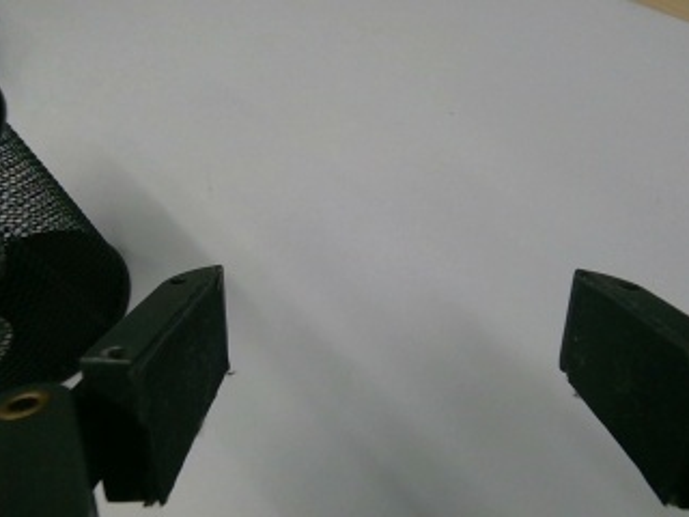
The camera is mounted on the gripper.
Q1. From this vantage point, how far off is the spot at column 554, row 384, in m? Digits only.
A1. 0.185

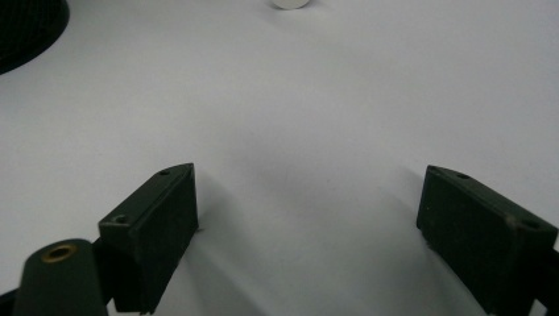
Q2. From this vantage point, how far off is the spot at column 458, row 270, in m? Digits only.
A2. 0.072

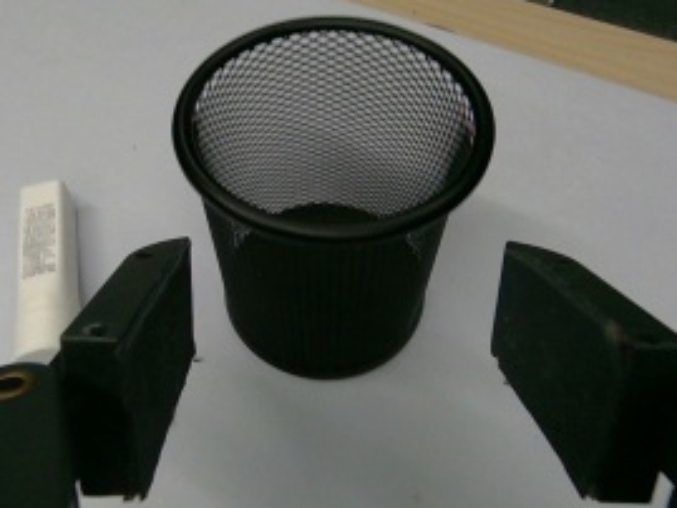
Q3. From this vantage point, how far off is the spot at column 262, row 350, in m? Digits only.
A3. 0.209

